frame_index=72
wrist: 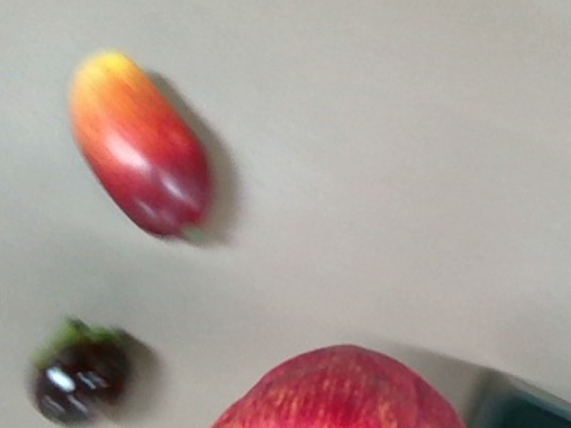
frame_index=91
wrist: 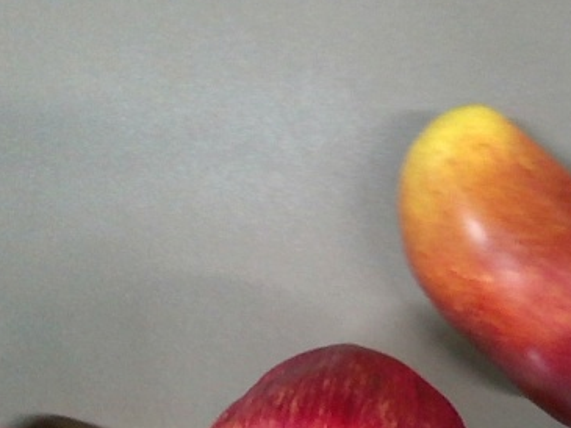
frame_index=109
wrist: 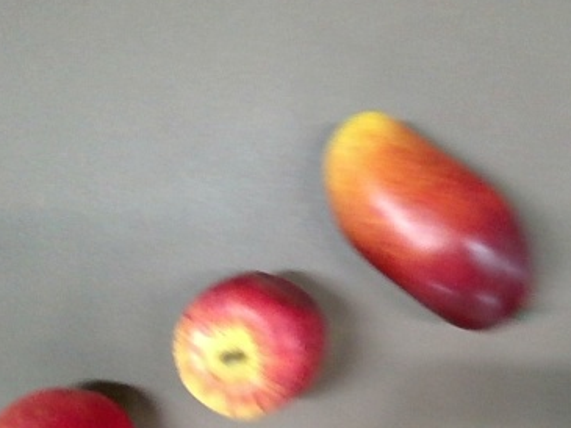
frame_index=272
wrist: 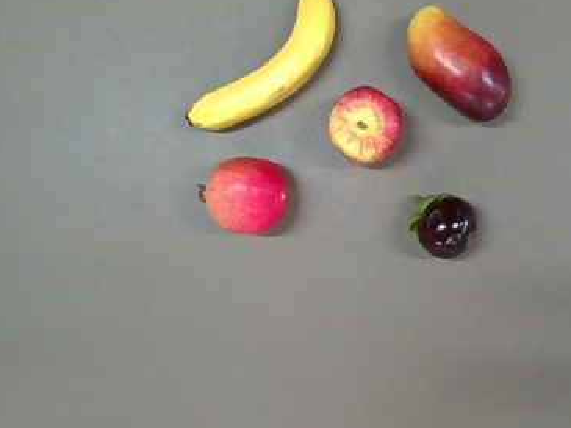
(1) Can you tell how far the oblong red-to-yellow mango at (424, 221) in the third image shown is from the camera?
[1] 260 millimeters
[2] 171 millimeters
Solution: [1]
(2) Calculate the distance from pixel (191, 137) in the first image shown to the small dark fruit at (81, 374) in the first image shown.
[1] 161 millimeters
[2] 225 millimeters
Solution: [1]
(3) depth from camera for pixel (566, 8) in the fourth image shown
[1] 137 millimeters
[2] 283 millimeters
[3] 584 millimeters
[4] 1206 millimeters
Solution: [3]
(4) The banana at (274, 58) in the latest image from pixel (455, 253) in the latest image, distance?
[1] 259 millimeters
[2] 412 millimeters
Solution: [1]
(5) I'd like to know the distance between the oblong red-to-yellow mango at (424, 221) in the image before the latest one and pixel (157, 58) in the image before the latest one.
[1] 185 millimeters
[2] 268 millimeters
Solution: [1]
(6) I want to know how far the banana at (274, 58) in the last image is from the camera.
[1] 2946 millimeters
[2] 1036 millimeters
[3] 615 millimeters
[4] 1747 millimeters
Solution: [3]
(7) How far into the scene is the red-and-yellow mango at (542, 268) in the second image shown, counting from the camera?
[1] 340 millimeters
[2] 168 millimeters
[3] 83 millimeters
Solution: [2]
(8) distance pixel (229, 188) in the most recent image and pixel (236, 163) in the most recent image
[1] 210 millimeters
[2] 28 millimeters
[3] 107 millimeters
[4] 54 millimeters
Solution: [2]
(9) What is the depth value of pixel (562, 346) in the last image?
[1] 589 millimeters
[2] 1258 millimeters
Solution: [1]
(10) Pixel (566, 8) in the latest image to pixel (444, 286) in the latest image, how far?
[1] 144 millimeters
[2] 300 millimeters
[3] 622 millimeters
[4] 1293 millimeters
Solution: [2]
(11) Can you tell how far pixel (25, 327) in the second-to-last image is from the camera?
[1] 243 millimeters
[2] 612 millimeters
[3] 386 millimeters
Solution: [3]
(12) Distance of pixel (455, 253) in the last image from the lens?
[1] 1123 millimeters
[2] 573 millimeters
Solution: [2]
